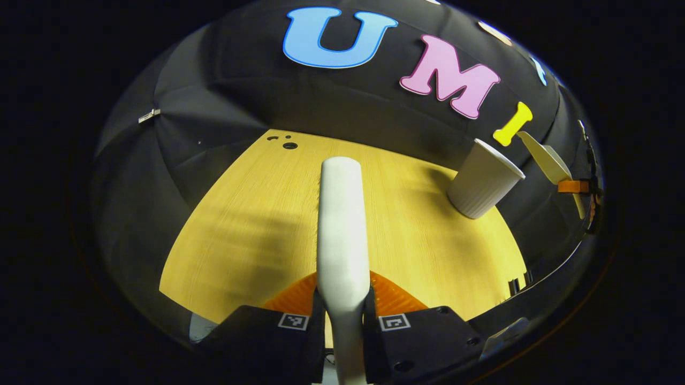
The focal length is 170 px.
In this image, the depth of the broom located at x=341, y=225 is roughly 121 mm.
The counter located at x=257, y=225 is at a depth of 313 mm.
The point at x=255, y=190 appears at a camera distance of 383 mm.
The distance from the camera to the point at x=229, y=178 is 390 mm.
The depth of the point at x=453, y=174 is 678 mm.
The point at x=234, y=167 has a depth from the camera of 430 mm.
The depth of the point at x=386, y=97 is 487 mm.
